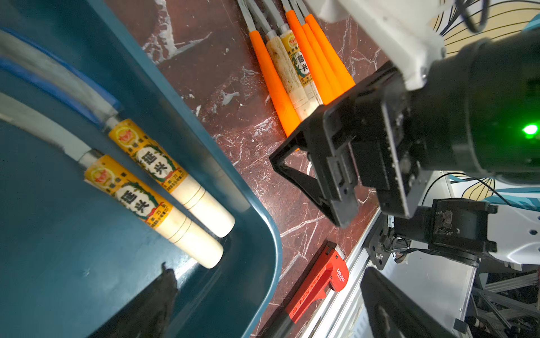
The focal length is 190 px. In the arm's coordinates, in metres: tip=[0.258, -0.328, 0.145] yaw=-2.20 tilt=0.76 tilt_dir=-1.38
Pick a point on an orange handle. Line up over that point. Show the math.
Orange handle: pixel (289, 120)
Spot straight below the gripper: (210, 230)
Error right in the image ≈ 0.102 m
Error up in the image ≈ 0.116 m
Image right, in the arm's axes = (cos(yaw), sin(yaw)) = (cos(-2.20), sin(-2.20)) = (-0.589, -0.808)
Image up, in the arm's axes = (-sin(yaw), cos(yaw)) = (0.808, -0.589)
Move = error right × image right + error up × image up = 0.102 × (-0.589, -0.808) + 0.116 × (0.808, -0.589) = (0.034, -0.151) m
Goal = tip + move = (0.258, -0.328) + (0.034, -0.151) = (0.292, -0.479) m
Length of the move = √(0.034² + (-0.151)²) = 0.155 m
Already lined up (within 0.02 m)? 0.155 ≥ 0.02, so no
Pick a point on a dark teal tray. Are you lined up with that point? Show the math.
Dark teal tray: pixel (81, 255)
Spot straight below the gripper: (210, 230)
Error right in the image ≈ -0.095 m
Error up in the image ≈ -0.009 m
Image right, in the arm's axes = (cos(yaw), sin(yaw)) = (cos(-2.20), sin(-2.20)) = (-0.589, -0.808)
Image up, in the arm's axes = (-sin(yaw), cos(yaw)) = (0.808, -0.589)
Move = error right × image right + error up × image up = -0.095 × (-0.589, -0.808) + (-0.009) × (0.808, -0.589) = (0.049, 0.082) m
Goal = tip + move = (0.258, -0.328) + (0.049, 0.082) = (0.307, -0.246) m
Length of the move = √(0.049² + 0.082²) = 0.096 m
Lined up (within 0.02 m)? 0.096 ≥ 0.02, so no
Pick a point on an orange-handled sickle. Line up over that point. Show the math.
Orange-handled sickle: pixel (321, 82)
Spot straight below the gripper: (210, 230)
Error right in the image ≈ 0.157 m
Error up in the image ≈ 0.176 m
Image right, in the arm's axes = (cos(yaw), sin(yaw)) = (cos(-2.20), sin(-2.20)) = (-0.589, -0.808)
Image up, in the arm's axes = (-sin(yaw), cos(yaw)) = (0.808, -0.589)
Move = error right × image right + error up × image up = 0.157 × (-0.589, -0.808) + 0.176 × (0.808, -0.589) = (0.050, -0.231) m
Goal = tip + move = (0.258, -0.328) + (0.050, -0.231) = (0.308, -0.559) m
Length of the move = √(0.050² + (-0.231)²) = 0.236 m
Already lined up (within 0.02 m)? 0.236 ≥ 0.02, so no
